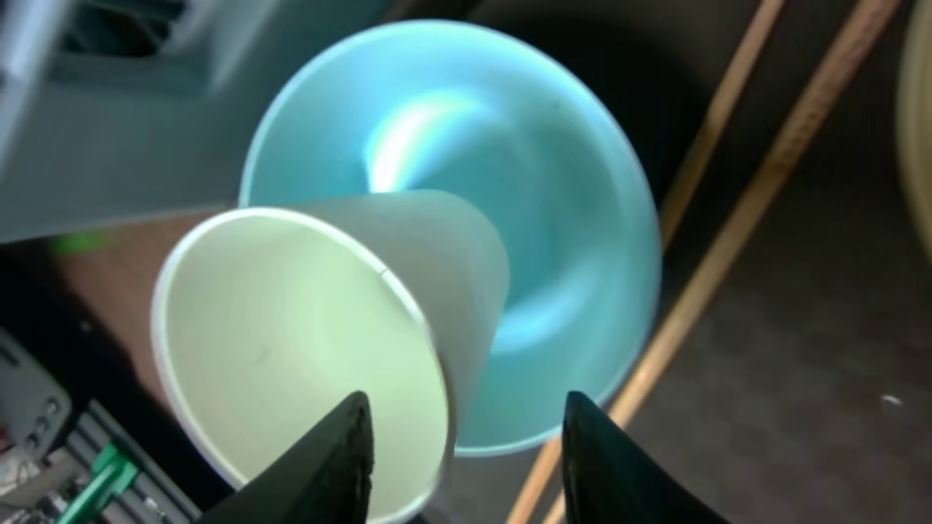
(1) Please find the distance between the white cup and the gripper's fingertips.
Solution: 0.069 m
